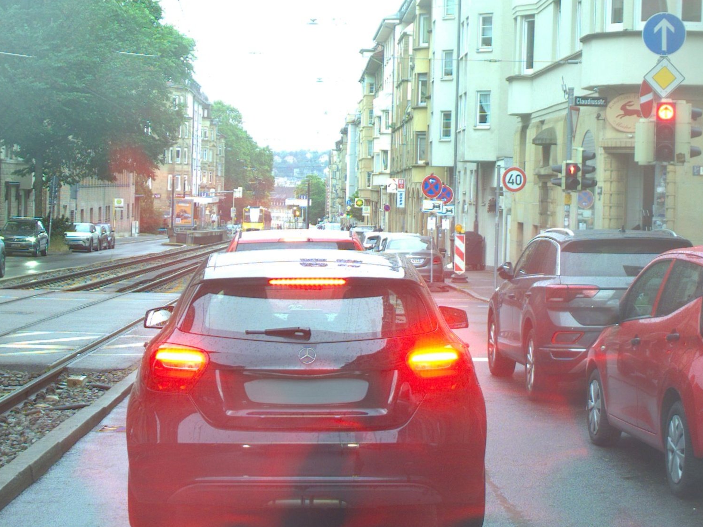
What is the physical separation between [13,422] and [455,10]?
6116cm

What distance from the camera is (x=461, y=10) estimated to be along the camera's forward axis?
7261 cm

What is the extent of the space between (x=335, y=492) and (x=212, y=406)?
27.5 inches

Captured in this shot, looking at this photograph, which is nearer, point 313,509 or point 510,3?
point 313,509

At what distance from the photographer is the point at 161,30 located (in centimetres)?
7457

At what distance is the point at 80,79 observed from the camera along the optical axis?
188 ft

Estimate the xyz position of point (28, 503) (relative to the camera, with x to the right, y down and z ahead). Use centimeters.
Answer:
(-181, 133, 903)

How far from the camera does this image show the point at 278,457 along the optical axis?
7.58m

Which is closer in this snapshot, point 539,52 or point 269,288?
point 269,288

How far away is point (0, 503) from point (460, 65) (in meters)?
65.2

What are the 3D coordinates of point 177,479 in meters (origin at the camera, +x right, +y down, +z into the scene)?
(-0.81, 1.00, 7.53)

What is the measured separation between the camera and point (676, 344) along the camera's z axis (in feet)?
31.8

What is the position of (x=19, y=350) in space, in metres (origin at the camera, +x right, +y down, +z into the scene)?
(-3.89, 1.01, 18.92)

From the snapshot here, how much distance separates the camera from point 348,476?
7.54 m

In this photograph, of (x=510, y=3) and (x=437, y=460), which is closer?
(x=437, y=460)

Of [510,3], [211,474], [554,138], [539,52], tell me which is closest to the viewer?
[211,474]

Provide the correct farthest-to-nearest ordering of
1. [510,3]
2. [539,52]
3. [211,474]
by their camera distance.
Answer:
[510,3]
[539,52]
[211,474]

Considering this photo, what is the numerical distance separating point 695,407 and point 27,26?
1969 inches

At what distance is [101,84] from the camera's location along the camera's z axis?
193ft

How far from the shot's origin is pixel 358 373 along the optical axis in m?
7.57

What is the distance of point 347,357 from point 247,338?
1.57 ft

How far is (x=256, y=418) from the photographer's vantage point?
24.9ft

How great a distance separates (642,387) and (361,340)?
3.42m
